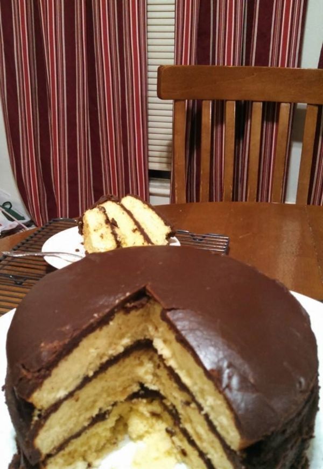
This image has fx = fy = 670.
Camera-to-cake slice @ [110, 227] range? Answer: 84.6cm
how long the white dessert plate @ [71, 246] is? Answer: 17.1cm
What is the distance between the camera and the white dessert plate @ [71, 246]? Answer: 84.7cm
